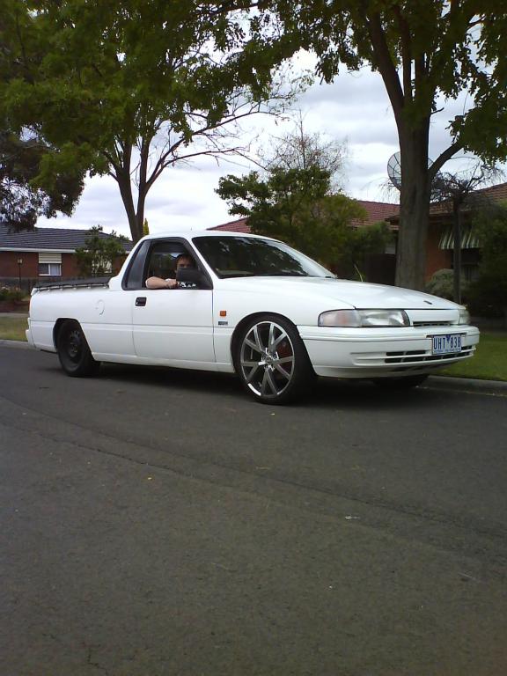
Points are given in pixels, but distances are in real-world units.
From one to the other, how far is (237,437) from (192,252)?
8.68 feet

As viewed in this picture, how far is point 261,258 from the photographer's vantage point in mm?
7320

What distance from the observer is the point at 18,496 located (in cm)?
385

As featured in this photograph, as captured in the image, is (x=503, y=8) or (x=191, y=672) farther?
(x=503, y=8)

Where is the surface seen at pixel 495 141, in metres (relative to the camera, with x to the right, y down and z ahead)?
(3.07, -2.50, 9.18)

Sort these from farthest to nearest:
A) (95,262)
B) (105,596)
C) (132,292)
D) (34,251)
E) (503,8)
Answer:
(34,251) → (95,262) → (503,8) → (132,292) → (105,596)

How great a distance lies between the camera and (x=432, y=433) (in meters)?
5.18

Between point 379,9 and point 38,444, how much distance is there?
25.5ft

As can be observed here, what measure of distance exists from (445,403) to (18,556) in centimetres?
434

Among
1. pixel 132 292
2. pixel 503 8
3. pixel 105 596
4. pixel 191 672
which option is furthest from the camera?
pixel 503 8

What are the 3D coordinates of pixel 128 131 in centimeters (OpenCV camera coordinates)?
(-236, -388, 1357)

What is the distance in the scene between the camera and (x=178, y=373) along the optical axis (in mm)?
8672

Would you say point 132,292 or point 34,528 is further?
point 132,292

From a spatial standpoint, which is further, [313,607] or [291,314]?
[291,314]

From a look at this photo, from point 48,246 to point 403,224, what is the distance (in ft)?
139

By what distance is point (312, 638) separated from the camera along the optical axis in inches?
92.8

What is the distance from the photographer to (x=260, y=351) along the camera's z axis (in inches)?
245

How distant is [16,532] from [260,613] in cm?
137

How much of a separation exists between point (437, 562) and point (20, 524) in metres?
1.92

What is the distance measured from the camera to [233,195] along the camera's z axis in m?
19.2

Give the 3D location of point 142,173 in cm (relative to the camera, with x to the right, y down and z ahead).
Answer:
(-272, -401, 1762)

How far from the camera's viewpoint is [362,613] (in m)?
2.52

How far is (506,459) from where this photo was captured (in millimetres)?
4469
